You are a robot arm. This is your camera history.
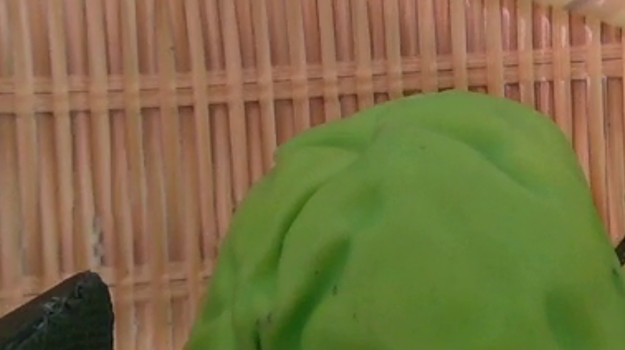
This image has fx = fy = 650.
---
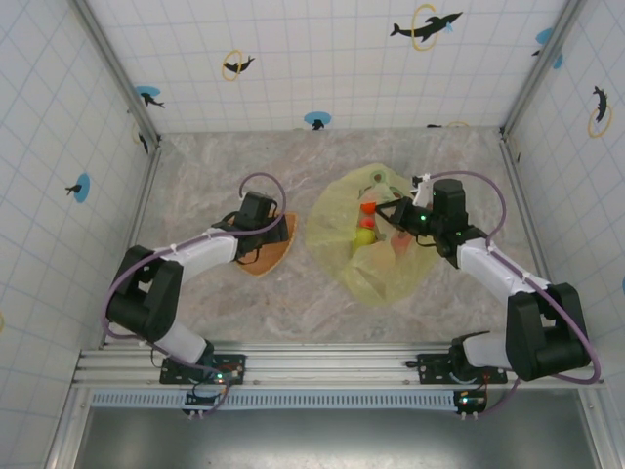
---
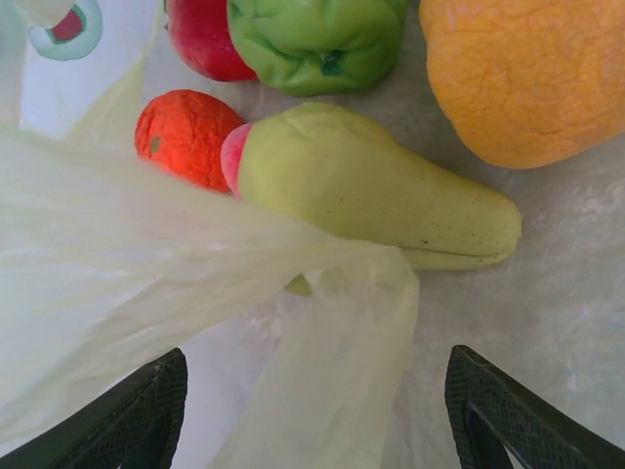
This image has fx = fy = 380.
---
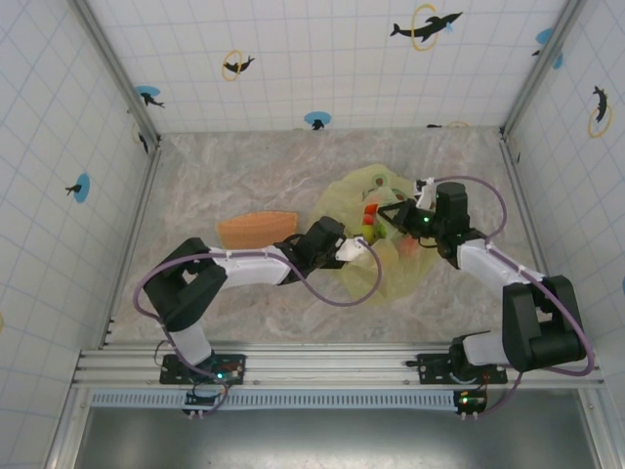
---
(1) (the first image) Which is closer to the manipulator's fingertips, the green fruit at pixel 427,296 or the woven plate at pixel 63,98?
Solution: The green fruit, it's closer.
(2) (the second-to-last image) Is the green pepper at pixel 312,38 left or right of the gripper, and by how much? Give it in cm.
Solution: Just about 0.1 cm to the left.
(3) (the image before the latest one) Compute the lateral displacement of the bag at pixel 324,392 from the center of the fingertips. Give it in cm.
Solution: Estimate: 0.4 cm to the right.
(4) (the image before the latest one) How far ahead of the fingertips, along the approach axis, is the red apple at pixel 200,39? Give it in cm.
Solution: Looks like 14.6 cm.
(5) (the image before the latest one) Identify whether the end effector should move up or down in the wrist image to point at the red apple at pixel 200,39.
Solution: Up in the wrist-cam view.
